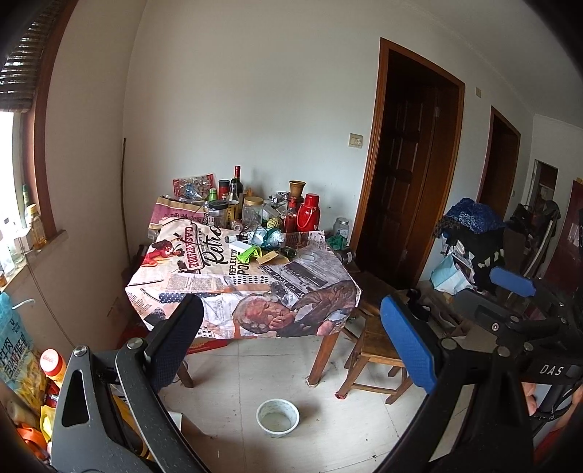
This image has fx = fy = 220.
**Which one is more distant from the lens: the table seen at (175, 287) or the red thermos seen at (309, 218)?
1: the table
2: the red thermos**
2

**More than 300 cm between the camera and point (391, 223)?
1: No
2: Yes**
1

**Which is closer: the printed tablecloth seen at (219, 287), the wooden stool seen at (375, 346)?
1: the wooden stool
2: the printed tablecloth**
2

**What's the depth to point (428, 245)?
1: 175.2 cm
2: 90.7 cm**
1

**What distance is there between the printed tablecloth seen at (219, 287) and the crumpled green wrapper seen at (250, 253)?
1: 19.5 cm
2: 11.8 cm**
1

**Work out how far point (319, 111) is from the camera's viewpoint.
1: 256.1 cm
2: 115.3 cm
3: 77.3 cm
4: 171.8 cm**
2

